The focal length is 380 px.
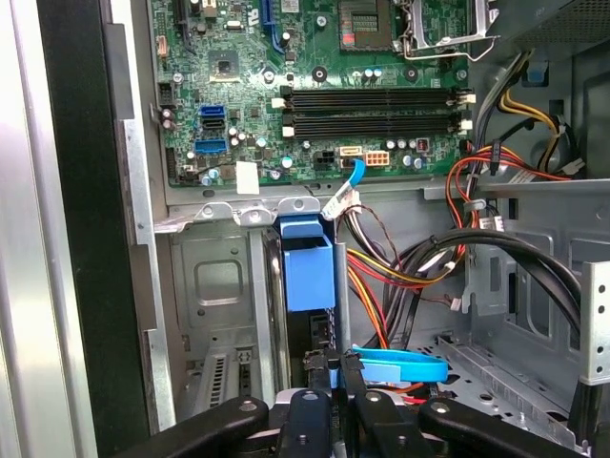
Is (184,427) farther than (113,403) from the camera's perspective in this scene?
No

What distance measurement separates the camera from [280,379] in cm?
16.9

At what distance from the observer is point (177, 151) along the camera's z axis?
0.276 meters

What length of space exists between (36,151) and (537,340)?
38.7 cm

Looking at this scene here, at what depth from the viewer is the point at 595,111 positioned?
12.46 inches

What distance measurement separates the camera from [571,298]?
21.1 centimetres

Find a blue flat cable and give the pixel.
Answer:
(399, 363)

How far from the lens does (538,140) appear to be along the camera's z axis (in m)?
0.334

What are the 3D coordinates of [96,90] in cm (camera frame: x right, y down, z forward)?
(-6.9, -4.7, 12.3)

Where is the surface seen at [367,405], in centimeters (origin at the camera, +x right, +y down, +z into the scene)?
(1.8, 5.0, 10.9)

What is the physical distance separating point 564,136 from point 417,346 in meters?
0.230

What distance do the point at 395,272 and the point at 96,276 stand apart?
0.586ft

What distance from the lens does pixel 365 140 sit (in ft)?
0.979

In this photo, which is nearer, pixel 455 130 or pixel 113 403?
pixel 113 403

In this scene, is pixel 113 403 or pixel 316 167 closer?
pixel 113 403

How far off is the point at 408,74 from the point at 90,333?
28.1cm

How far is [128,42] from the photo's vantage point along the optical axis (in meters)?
0.129

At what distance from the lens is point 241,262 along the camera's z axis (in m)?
0.307

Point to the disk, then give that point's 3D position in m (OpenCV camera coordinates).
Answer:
[310, 271], at (0.002, 0.016, 0.158)
